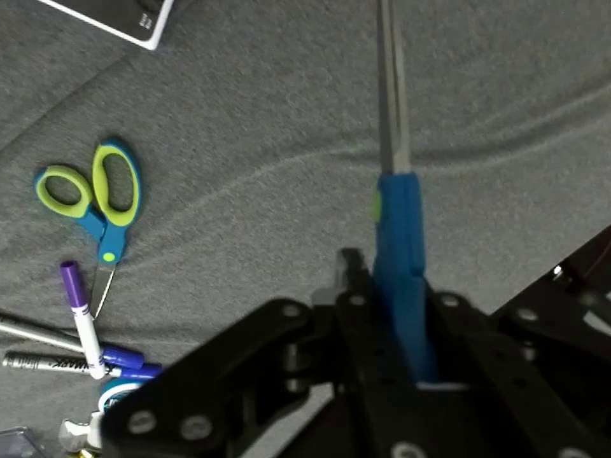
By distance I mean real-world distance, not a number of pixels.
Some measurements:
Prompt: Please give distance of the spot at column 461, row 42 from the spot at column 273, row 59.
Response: 158 millimeters

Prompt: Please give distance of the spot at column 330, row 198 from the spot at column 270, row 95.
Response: 120 millimeters

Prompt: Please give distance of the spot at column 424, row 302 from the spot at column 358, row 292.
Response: 18 millimeters

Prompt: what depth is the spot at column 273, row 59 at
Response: 369 millimeters

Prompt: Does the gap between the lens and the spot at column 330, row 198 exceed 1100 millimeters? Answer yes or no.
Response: no

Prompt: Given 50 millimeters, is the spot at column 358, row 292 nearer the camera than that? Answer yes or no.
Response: no

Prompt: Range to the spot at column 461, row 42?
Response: 393 millimeters

